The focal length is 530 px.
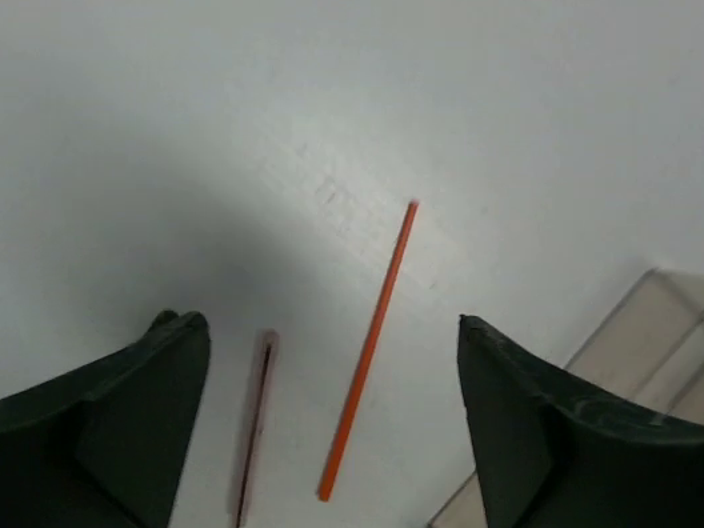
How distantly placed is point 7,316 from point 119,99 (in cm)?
13.1

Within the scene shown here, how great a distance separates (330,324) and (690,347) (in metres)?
0.23

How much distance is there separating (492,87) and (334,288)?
0.475 ft

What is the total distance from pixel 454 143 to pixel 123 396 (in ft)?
0.80

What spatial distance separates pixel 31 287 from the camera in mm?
276

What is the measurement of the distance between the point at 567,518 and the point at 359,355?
23.6 centimetres

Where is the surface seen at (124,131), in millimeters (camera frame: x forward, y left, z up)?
(272, 119, 69)

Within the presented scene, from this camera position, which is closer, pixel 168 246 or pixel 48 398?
pixel 48 398

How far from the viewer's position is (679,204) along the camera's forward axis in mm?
321

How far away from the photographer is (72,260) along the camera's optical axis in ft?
0.91

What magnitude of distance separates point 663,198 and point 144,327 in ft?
1.04

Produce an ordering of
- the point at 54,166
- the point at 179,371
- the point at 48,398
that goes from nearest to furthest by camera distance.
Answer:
the point at 48,398, the point at 179,371, the point at 54,166

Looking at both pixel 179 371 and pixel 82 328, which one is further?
pixel 82 328

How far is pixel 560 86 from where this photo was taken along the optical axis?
300 mm

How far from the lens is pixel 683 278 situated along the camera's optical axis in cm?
32.8

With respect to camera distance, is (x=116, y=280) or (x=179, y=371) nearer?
(x=179, y=371)

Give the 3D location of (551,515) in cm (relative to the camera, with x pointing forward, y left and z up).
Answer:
(7.8, -3.0, -3.8)

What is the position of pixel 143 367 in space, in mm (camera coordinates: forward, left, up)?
(103, 41, -20)

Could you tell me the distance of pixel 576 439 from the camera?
0.227 ft

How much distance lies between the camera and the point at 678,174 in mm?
318

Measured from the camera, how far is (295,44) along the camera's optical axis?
278mm

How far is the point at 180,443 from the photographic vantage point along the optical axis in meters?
0.13

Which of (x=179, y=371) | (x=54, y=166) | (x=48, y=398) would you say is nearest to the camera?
(x=48, y=398)
